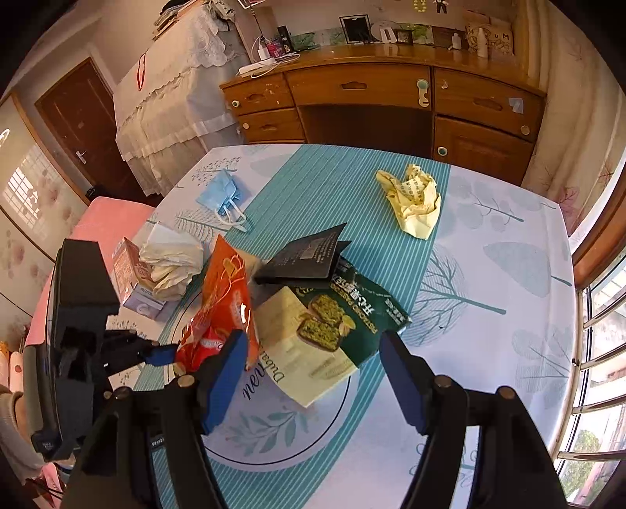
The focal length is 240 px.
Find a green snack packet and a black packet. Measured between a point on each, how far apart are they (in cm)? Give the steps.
Green snack packet: at (351, 313), depth: about 17.5 cm
Black packet: at (307, 262), depth: about 18.6 cm
Difference in the image plane: about 5.0 cm
Depth difference = 18.6 - 17.5 = 1.1 cm
Straight-line distance = sqrt(difference in the image plane^2 + depth difference^2) = sqrt(5.0^2 + 1.1^2) = 5.1 cm
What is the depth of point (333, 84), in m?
0.60
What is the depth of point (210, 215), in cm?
31.7
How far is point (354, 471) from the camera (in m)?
0.13
